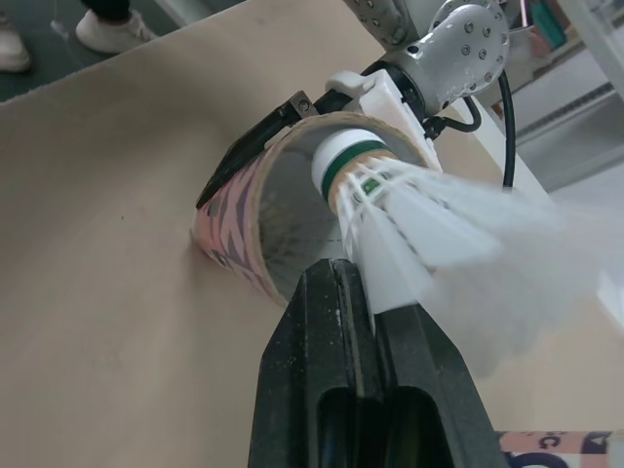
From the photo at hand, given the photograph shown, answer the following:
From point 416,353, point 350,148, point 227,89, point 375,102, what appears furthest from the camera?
point 227,89

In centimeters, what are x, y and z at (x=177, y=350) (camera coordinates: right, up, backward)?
(-7.7, -6.5, -21.4)

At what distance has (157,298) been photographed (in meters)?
0.217

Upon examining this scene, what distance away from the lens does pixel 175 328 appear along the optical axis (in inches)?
8.58

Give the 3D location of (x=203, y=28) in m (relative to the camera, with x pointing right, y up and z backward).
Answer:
(-0.090, 0.168, -0.310)

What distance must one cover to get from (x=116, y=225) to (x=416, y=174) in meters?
0.187

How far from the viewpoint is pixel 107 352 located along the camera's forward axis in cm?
19.3

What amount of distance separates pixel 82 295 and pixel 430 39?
0.233 metres

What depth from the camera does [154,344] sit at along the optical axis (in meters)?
0.208

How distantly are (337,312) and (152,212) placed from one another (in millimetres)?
197

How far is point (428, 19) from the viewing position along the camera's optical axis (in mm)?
223

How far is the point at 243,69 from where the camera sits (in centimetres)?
32.5

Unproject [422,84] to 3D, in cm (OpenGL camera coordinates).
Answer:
(6.0, 8.3, -21.1)

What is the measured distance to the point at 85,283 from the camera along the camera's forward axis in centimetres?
19.7

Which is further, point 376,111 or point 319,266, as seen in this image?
point 376,111

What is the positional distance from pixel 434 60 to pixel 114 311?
22.1 centimetres

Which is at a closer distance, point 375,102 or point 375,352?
point 375,352

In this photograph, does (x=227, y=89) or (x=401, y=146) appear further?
(x=227, y=89)

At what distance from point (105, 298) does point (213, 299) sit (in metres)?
0.060

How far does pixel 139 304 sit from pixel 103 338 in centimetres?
2.5

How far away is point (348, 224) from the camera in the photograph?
90 mm

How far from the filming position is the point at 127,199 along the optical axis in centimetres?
22.6

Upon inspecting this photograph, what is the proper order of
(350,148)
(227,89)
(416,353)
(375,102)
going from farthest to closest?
1. (227,89)
2. (375,102)
3. (350,148)
4. (416,353)
